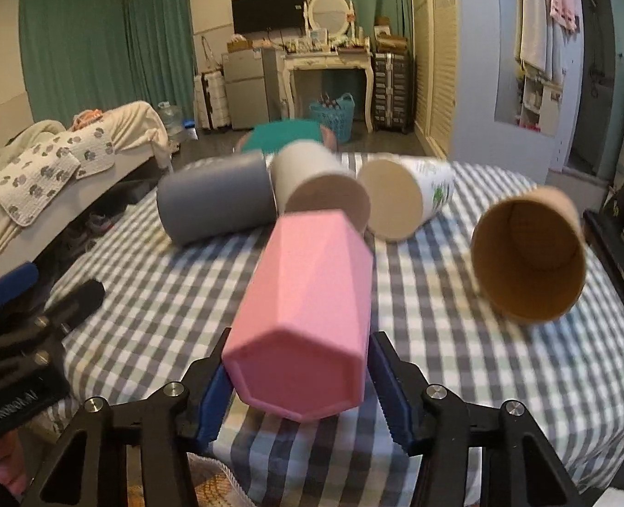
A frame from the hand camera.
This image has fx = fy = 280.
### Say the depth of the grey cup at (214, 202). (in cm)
22.3 cm

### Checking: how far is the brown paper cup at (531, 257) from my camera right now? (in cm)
19.4 cm

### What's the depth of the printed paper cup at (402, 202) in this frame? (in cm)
21.2 cm

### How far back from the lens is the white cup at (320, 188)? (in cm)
19.8 cm

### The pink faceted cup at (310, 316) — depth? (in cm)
9.0 cm

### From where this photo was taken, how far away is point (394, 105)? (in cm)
205.3 cm

